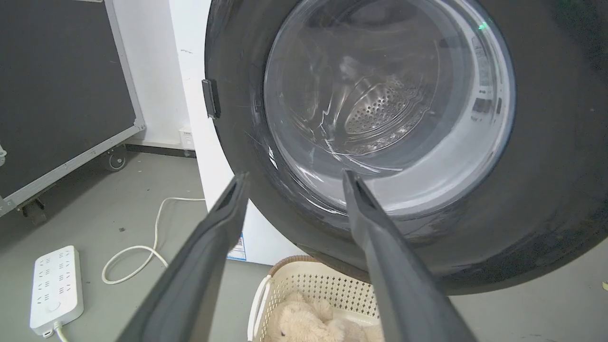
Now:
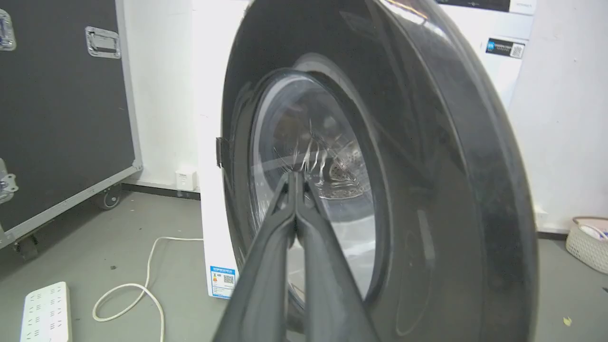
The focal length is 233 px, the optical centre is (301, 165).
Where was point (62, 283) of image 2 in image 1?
[71, 247]
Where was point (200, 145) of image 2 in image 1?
[186, 91]
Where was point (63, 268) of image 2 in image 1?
[72, 231]
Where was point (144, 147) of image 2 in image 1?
[144, 105]
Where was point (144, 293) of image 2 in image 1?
[153, 255]
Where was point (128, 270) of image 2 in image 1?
[137, 232]
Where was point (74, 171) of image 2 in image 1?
[70, 132]
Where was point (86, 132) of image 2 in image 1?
[76, 89]
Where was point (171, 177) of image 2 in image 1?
[176, 136]
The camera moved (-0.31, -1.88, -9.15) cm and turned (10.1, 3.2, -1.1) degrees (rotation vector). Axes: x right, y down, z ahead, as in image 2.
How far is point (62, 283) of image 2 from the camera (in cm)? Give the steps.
Match in image 1: (71, 247)
Lens distortion: too large to triangulate
Depth ~ 65.4 cm
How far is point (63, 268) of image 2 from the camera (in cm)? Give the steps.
Match in image 1: (72, 231)
Lens distortion: too large to triangulate
Depth ~ 73.9 cm
